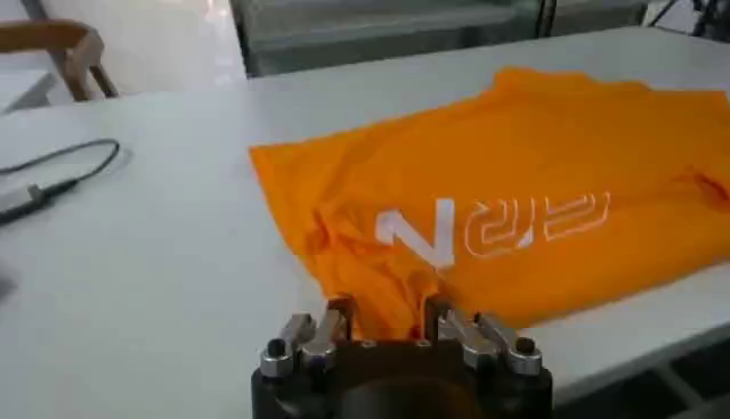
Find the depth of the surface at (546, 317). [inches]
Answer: 9.3 in
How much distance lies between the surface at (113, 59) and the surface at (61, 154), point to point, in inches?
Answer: 54.5 in
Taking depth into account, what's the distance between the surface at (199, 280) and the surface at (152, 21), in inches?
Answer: 63.2 in
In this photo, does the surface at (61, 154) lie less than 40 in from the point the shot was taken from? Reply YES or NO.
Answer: YES
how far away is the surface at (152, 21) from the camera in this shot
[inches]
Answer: 57.5 in
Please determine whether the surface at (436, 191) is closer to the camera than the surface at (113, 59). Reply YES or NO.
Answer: YES
